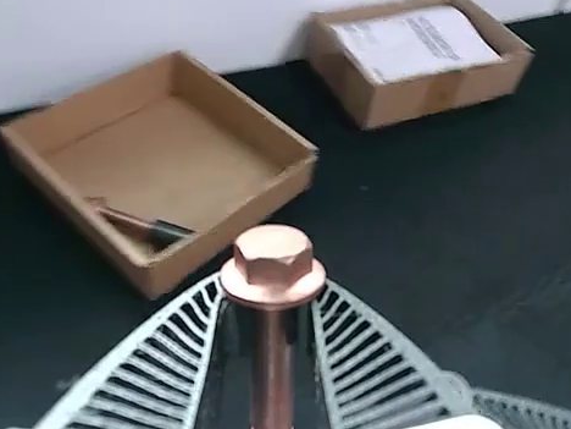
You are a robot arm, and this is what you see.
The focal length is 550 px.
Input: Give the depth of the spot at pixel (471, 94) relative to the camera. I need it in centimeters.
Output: 51.1 centimeters
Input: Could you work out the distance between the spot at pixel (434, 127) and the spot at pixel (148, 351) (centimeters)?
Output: 44.1 centimeters
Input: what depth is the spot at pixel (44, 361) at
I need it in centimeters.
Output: 32.5 centimeters
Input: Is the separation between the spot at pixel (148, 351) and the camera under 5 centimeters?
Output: no
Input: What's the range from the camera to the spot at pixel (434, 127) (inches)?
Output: 19.5 inches
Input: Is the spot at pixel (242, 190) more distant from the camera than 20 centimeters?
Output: yes
